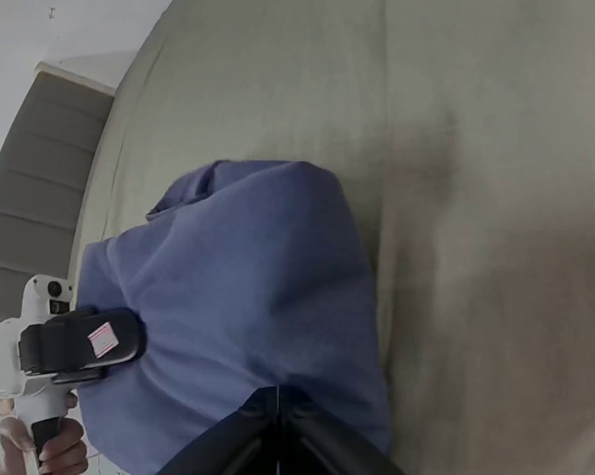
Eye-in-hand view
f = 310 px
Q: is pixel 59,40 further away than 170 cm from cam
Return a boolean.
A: False
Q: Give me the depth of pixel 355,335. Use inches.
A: 4.2 in.
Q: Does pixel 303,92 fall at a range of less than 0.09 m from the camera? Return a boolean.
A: False
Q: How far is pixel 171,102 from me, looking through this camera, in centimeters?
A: 32.2 cm.
